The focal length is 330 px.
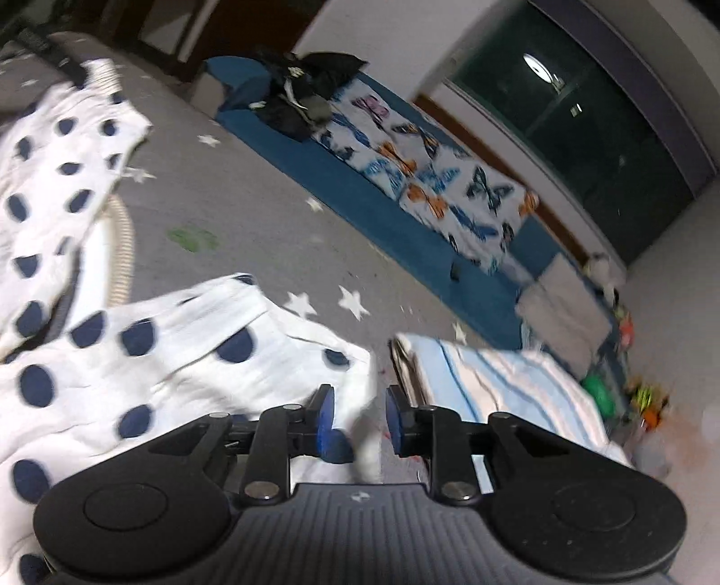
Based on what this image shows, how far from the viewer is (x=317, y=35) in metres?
1.46

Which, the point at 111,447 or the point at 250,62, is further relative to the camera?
the point at 250,62

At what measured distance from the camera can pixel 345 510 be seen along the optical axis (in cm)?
5.1

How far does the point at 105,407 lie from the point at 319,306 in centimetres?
15.4

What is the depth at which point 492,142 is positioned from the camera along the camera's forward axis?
190.7 cm

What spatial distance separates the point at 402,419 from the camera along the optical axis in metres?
0.10

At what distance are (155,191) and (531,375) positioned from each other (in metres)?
0.35

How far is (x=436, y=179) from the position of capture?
4.845 ft

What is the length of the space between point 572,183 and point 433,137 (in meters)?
1.37

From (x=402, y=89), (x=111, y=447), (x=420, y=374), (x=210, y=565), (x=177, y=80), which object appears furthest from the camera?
(x=177, y=80)

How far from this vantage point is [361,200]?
121.8 centimetres

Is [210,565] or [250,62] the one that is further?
[250,62]

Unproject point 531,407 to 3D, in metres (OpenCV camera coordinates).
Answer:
(0.135, 0.076, 0.230)

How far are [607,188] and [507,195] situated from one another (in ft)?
4.32

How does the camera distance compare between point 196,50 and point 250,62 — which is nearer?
point 250,62

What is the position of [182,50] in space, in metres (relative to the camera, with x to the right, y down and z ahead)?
(-1.317, -1.946, 1.660)

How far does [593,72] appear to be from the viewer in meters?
1.50

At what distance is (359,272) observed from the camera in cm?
28.6

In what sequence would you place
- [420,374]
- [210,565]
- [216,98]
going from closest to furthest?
1. [210,565]
2. [420,374]
3. [216,98]

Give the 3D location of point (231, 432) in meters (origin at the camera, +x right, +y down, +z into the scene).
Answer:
(-0.035, 0.033, 0.083)

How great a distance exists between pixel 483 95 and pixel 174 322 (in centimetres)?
256.2

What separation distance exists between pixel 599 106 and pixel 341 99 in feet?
6.29

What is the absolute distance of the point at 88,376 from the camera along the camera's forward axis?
11.0 cm
